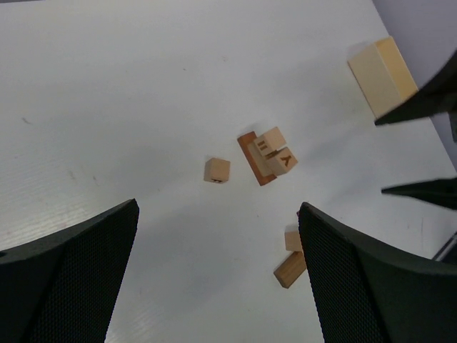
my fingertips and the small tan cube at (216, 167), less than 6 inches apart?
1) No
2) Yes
1
